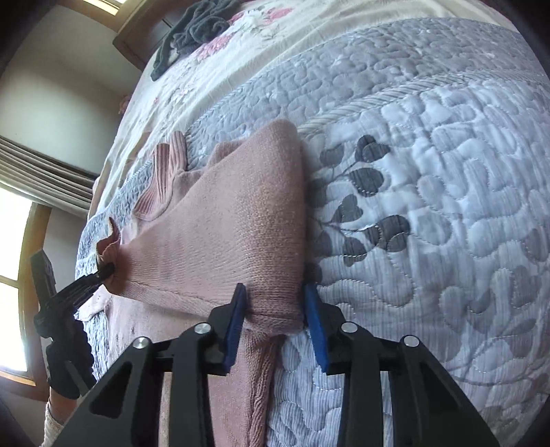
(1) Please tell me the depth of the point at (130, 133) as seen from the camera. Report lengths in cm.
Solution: The point at (130, 133) sits about 63.1 centimeters away.
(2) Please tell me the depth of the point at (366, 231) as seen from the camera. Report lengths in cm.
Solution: The point at (366, 231) sits about 11.4 centimeters away.
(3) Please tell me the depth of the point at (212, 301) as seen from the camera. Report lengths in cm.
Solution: The point at (212, 301) sits about 14.9 centimeters away.
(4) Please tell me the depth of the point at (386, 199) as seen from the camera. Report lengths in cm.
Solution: The point at (386, 199) sits about 11.0 centimeters away.
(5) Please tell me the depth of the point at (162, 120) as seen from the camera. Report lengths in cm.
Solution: The point at (162, 120) sits about 47.2 centimeters away.
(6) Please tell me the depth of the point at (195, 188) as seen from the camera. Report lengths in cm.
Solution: The point at (195, 188) sits about 19.7 centimeters away.
